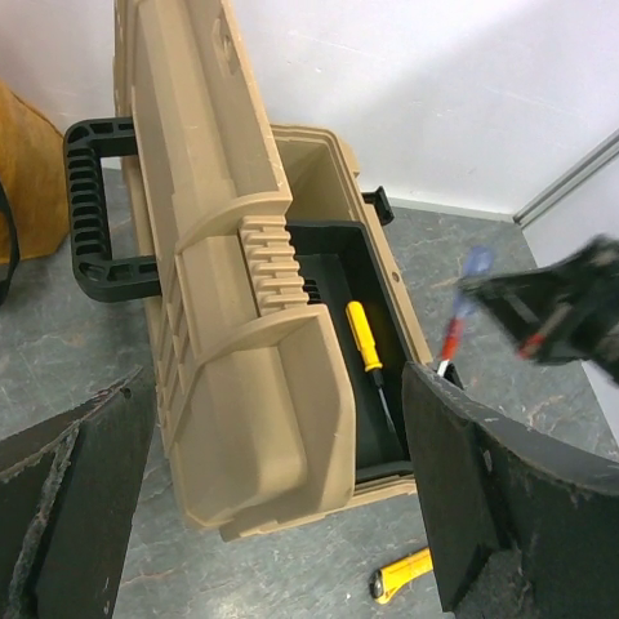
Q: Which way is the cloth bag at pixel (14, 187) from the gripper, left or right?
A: left
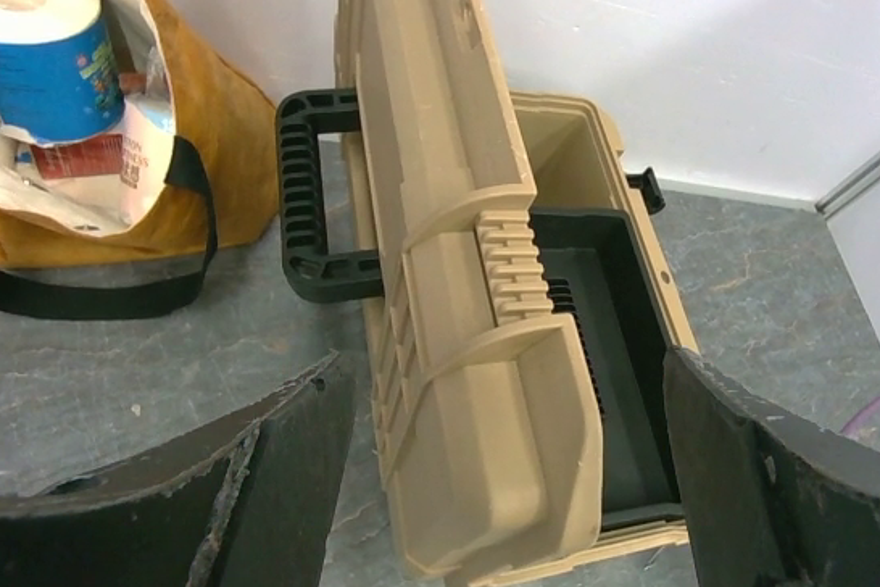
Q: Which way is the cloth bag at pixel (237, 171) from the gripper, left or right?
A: left
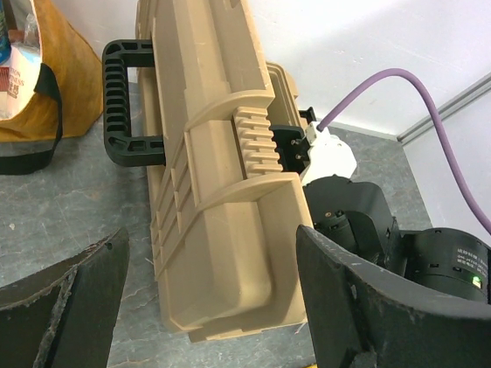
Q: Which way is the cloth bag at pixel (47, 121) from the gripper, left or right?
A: left
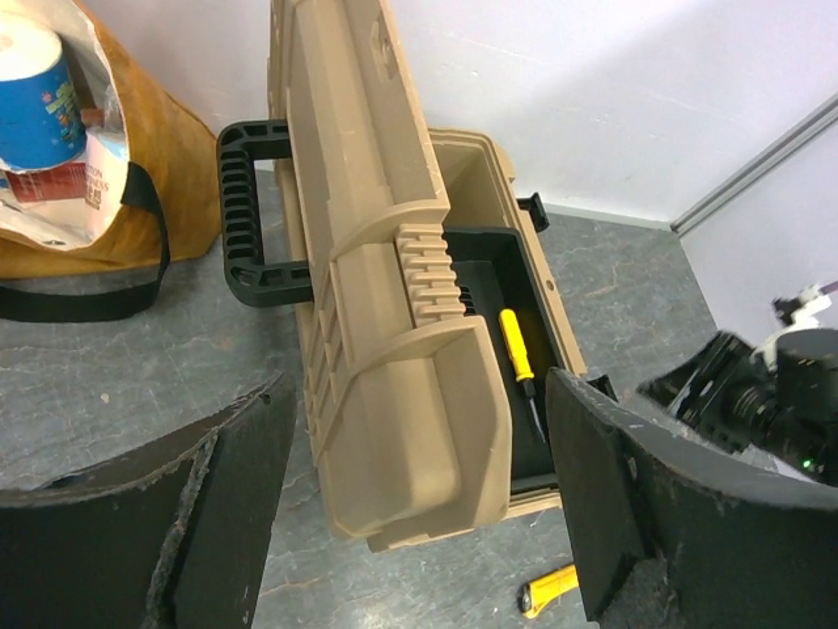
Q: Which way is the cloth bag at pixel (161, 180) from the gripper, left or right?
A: left
